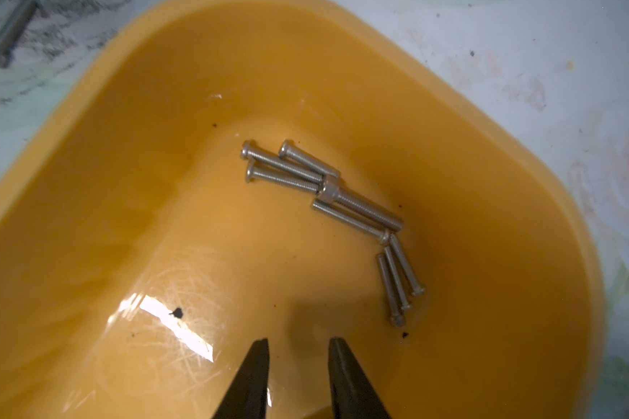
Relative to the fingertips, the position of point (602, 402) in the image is lower.
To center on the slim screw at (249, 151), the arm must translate left.
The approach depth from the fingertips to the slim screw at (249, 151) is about 5.9 centimeters.
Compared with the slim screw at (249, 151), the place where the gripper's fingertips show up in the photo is lower.
